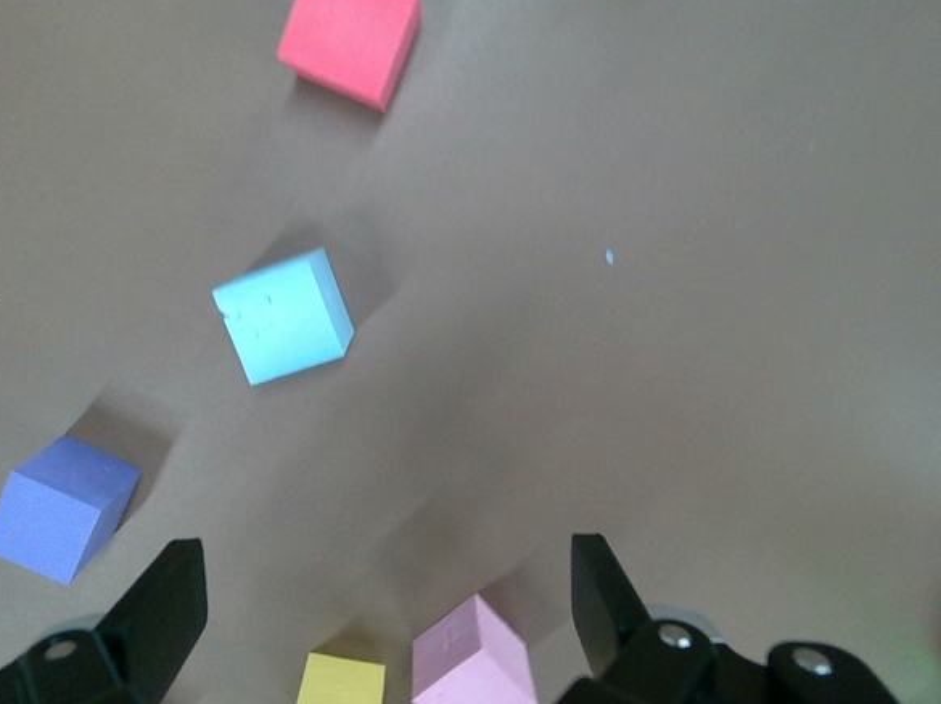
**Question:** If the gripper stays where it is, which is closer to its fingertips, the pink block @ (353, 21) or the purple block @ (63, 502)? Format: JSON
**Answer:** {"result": "pink block"}

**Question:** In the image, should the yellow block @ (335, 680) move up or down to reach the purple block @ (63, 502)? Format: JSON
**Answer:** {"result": "up"}

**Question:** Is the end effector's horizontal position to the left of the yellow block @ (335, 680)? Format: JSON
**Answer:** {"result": false}

